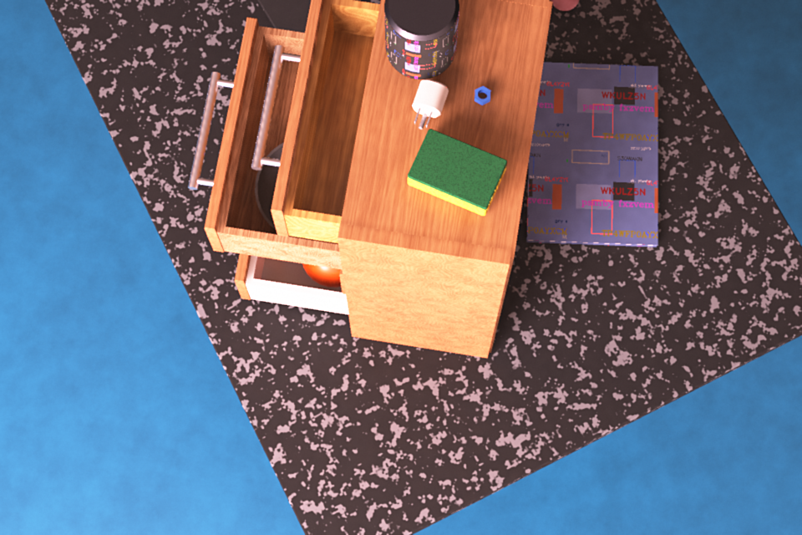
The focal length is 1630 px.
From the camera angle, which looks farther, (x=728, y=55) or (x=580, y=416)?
(x=728, y=55)

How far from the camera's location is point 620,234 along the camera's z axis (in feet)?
6.991

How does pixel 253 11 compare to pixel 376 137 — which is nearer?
pixel 376 137

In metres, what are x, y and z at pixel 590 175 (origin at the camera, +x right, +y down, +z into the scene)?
(0.249, -0.120, 2.152)

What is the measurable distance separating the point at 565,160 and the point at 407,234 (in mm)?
550

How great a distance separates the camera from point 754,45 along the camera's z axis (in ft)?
9.760

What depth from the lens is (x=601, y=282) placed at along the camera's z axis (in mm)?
2124

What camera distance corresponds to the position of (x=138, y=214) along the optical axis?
289.5cm

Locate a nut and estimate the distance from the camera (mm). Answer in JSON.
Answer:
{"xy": [481, 100], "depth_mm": 1690}

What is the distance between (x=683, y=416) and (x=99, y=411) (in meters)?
1.002

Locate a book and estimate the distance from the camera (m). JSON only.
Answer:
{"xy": [594, 156], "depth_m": 2.159}

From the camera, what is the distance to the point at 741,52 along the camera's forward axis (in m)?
2.972

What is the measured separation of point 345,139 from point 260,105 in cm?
17.4

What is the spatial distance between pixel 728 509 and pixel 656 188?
0.826 m

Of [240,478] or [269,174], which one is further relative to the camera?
[240,478]

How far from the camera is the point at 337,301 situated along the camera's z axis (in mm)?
2040

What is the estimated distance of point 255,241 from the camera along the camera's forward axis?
1.824 metres

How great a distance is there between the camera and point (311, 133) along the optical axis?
176.5cm

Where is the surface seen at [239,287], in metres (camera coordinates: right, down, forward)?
(-0.202, 0.025, 2.044)
